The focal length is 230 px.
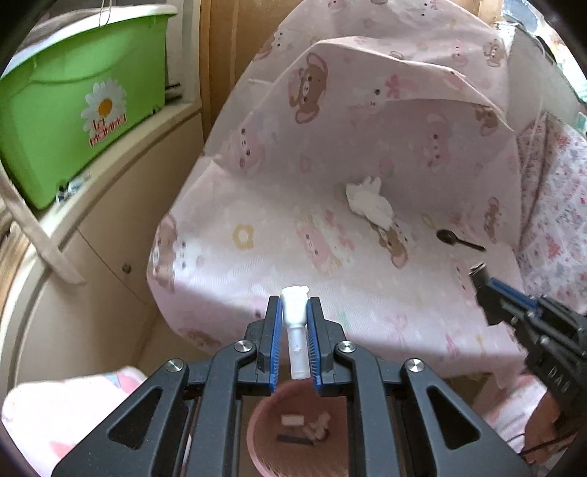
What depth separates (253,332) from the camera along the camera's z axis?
3.59 inches

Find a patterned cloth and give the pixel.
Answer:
(550, 220)

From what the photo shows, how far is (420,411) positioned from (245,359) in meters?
0.062

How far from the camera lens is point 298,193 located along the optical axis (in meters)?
0.288

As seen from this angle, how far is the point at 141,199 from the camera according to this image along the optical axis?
1.275ft

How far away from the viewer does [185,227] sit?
224mm

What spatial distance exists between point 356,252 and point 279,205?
109mm

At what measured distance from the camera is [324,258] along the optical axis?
0.237 meters

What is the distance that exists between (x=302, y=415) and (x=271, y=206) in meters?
0.507

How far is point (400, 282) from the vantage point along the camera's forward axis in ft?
0.749

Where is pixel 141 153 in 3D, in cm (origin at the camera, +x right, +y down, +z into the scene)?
(-29.6, -18.0, 34.3)

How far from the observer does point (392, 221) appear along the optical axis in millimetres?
275

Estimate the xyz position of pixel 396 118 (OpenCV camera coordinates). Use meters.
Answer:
(0.130, -0.158, 0.227)

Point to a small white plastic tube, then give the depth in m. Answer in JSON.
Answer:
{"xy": [294, 323], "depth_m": 0.118}

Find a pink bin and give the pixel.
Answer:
[263, 440]

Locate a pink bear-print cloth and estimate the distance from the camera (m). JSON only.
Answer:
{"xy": [367, 153], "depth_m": 0.273}

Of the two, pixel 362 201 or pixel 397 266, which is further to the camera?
pixel 362 201

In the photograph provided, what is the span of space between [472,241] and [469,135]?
0.588 feet

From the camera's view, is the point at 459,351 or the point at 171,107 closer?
the point at 459,351

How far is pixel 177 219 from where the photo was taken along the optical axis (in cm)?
22.0

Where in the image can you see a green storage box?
(73, 106)

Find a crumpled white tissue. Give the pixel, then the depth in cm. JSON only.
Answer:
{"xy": [369, 200], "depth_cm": 27.7}

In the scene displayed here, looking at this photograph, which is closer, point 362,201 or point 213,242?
point 213,242
